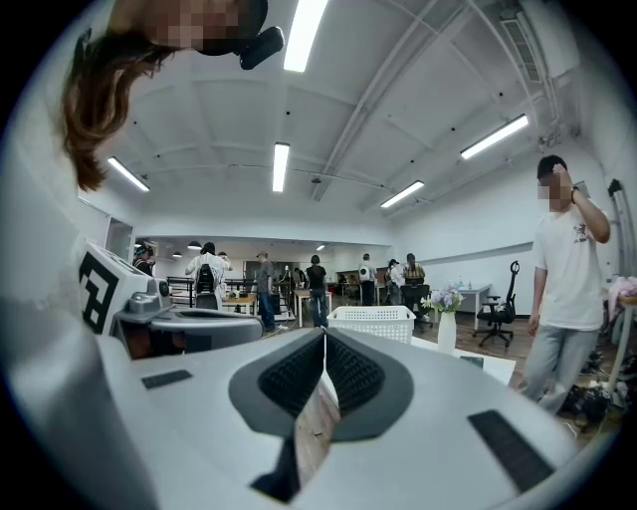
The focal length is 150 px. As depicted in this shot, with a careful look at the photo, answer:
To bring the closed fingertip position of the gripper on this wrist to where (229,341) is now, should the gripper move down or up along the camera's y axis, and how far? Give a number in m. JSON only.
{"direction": "down", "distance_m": 0.023}

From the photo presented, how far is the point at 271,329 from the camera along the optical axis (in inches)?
120.21

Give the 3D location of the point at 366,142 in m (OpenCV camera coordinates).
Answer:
(0.819, -2.086, 2.370)

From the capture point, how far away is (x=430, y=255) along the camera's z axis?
369.4 cm

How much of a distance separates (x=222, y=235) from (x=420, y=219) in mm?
5597

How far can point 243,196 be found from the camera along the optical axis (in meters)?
3.67

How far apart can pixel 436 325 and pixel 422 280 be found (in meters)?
1.17

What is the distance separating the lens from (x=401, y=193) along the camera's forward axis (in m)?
2.95

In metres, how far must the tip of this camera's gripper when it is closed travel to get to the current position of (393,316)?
0.75

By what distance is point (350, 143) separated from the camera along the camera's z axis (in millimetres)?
2396

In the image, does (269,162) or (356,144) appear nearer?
(356,144)

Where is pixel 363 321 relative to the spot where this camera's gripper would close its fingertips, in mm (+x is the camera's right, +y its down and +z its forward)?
(164, 204, 431)

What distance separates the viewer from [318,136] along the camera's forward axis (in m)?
2.35

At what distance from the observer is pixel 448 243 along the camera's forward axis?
316.8cm

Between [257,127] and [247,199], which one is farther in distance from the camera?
[247,199]

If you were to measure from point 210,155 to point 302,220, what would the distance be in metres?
2.81

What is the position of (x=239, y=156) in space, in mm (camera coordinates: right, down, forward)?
(-1855, -2165, 2732)

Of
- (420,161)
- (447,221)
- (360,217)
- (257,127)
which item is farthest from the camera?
(360,217)

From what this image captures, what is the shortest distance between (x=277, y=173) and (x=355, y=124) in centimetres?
156.7

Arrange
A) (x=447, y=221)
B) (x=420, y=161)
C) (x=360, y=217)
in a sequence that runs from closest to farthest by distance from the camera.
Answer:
(x=420, y=161) → (x=447, y=221) → (x=360, y=217)

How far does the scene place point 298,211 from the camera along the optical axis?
13.539ft

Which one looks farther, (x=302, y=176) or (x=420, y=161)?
(x=302, y=176)

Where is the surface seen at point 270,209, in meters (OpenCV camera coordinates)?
(-1.444, -1.225, 3.891)

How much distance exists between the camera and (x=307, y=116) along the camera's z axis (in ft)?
6.26

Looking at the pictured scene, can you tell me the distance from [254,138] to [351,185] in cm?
257.2

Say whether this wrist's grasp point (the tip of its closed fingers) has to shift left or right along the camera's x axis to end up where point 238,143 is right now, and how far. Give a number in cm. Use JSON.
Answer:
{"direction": "left", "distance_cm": 169.3}

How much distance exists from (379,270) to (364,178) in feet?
11.17
